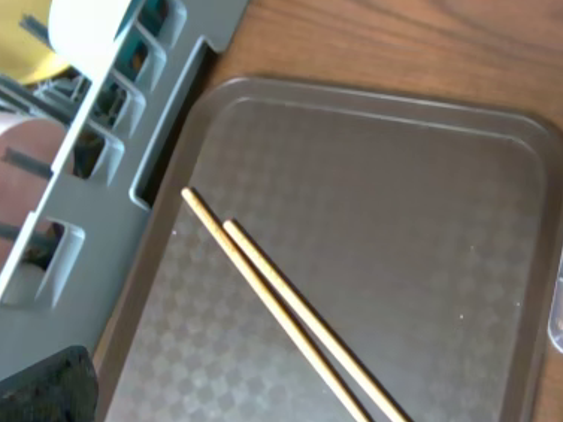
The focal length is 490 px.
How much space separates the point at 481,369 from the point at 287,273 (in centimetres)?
14.8

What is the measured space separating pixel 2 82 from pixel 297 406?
1.056 ft

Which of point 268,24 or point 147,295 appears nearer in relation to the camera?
point 147,295

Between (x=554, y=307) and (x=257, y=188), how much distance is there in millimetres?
228

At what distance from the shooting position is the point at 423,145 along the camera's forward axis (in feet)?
1.149

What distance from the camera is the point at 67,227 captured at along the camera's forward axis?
1.135ft

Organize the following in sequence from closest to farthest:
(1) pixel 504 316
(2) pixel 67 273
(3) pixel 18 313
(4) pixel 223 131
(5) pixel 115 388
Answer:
(1) pixel 504 316 → (3) pixel 18 313 → (2) pixel 67 273 → (5) pixel 115 388 → (4) pixel 223 131

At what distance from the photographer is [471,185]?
12.99 inches

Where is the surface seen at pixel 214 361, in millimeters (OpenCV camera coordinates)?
(-48, 110, 358)

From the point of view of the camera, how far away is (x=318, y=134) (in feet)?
1.251

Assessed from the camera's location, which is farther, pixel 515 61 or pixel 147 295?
pixel 147 295

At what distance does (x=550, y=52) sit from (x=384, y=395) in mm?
274

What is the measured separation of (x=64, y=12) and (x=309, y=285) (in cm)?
25.3

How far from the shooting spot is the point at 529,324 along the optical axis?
0.958 ft

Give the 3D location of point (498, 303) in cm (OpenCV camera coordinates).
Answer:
(14.1, 6.0, 30.3)

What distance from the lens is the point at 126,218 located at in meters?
0.387

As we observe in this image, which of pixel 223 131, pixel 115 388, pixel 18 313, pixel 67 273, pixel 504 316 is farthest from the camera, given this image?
pixel 223 131

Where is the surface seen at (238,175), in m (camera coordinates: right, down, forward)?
(-0.034, -0.029, 0.396)

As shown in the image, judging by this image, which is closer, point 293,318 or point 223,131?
point 293,318

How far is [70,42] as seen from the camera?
0.356 m

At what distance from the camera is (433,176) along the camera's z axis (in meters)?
0.341

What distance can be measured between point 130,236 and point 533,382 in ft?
1.007

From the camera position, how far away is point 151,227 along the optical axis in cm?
39.9
